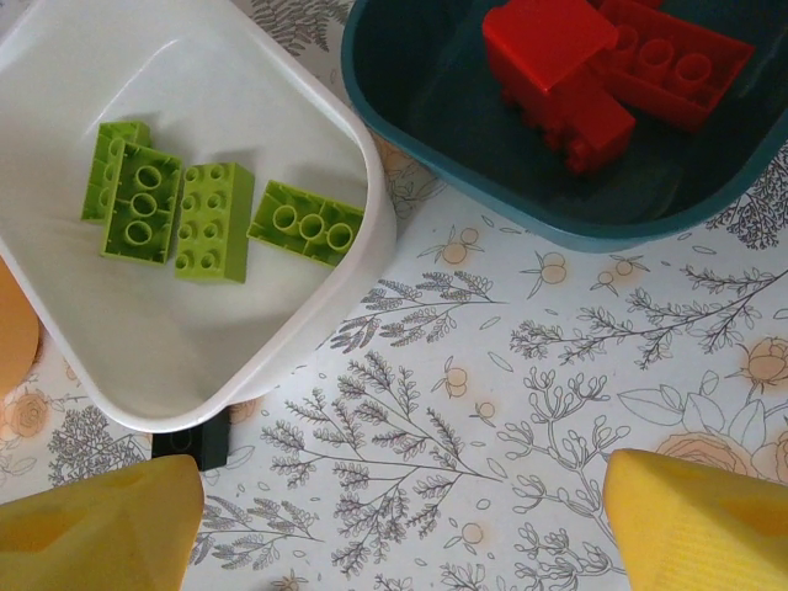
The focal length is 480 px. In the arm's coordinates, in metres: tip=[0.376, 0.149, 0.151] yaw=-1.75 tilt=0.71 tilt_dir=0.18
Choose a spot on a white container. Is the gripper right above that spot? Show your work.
White container: at (163, 350)
Spot straight below the gripper: (488, 433)
Gap right in the picture ≈ -0.165 m
Gap up in the picture ≈ 0.043 m
Picture right, in the arm's axes = (cos(yaw), sin(yaw)) = (cos(-1.75), sin(-1.75)) = (-0.178, -0.984)
Picture up, in the arm's axes = (-sin(yaw), cos(yaw)) = (0.984, -0.178)
Move = gap right × picture right + gap up × picture up = -0.165 × (-0.178, -0.984) + 0.043 × (0.984, -0.178) = (0.072, 0.155) m
Target = tip + move = (0.376, 0.149) + (0.072, 0.155) = (0.448, 0.304) m
Distance to move = √(0.072² + 0.155²) = 0.171 m
Lined up (within 0.02 m)? 0.171 ≥ 0.02, so no
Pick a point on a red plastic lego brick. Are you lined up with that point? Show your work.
Red plastic lego brick: at (674, 68)
Spot straight below the gripper: (488, 433)
Gap right in the picture ≈ 0.090 m
Gap up in the picture ≈ 0.148 m
Picture right, in the arm's axes = (cos(yaw), sin(yaw)) = (cos(-1.75), sin(-1.75)) = (-0.178, -0.984)
Picture up, in the arm's axes = (-sin(yaw), cos(yaw)) = (0.984, -0.178)
Move = gap right × picture right + gap up × picture up = 0.090 × (-0.178, -0.984) + 0.148 × (0.984, -0.178) = (0.130, -0.115) m
Target = tip + move = (0.376, 0.149) + (0.130, -0.115) = (0.506, 0.034) m
Distance to move = √(0.130² + (-0.115)²) = 0.174 m
Lined up (within 0.02 m)? 0.174 ≥ 0.02, so no
